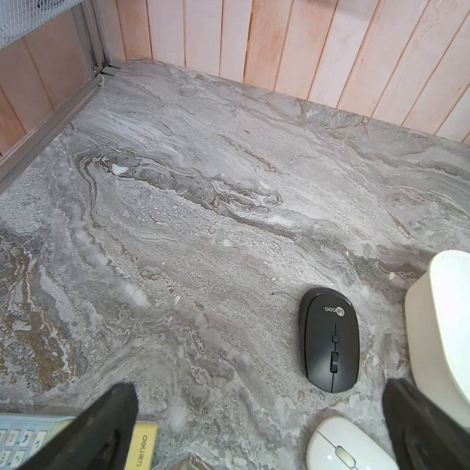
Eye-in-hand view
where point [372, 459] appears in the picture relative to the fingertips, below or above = below
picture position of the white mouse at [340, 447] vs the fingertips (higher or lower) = lower
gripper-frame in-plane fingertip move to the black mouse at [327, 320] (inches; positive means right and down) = [+2.6, +3.6]
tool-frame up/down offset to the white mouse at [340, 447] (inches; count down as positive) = +5.8
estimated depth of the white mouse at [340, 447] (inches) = 8.4
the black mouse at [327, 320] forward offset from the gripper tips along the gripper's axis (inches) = 5.2
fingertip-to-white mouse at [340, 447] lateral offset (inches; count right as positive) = +2.6
